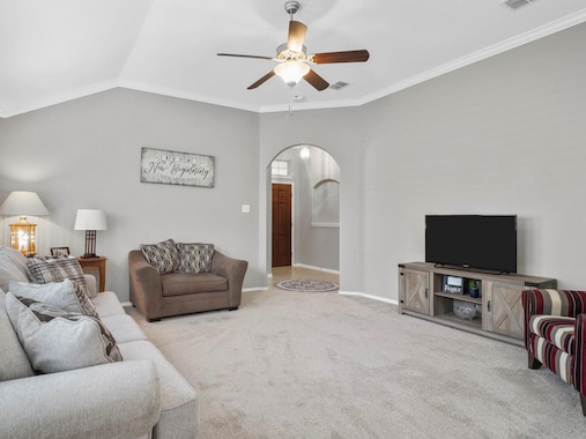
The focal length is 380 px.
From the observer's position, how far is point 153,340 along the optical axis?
11.7ft

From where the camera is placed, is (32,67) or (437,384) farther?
(32,67)

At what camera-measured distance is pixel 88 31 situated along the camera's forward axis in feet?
10.3

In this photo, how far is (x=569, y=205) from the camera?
11.8ft

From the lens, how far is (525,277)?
3.71 meters

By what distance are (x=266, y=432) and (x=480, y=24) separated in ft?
12.7

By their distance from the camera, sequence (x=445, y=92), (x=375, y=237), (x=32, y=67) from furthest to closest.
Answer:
(x=375, y=237), (x=445, y=92), (x=32, y=67)

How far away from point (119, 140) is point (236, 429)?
4.08 m

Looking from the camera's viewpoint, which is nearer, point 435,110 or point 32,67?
point 32,67

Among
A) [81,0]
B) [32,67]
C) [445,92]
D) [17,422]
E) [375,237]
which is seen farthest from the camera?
[375,237]

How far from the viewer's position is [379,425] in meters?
2.15

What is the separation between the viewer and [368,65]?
456cm

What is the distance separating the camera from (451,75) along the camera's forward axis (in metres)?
4.58

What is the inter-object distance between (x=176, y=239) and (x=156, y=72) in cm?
222

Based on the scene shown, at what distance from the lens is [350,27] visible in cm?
362

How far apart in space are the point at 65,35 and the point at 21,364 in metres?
2.84

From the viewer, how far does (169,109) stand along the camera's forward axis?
525 centimetres

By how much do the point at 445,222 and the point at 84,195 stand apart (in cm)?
436

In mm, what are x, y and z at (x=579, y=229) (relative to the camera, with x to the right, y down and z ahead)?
(2543, 86, 3516)

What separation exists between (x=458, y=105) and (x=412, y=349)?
284cm

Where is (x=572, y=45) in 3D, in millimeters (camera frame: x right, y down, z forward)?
(2532, -1581, 3565)

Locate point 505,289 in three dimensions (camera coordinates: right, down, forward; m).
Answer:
(1.97, 0.65, 3.64)
